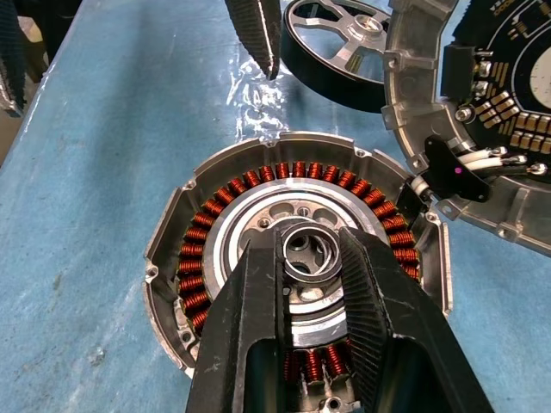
The surface at column 430, row 241 has a depth from the camera of 10.9cm.
The depth at the surface at column 478, row 114 is 9.5cm.
Comparing the surface at column 89, row 206 with the surface at column 134, row 364, the nearer to the camera is the surface at column 134, row 364.
The surface at column 157, row 283 has a depth from the camera of 10.5cm.
The surface at column 430, row 241 and the surface at column 134, row 364 sit about 10.8cm from each other.
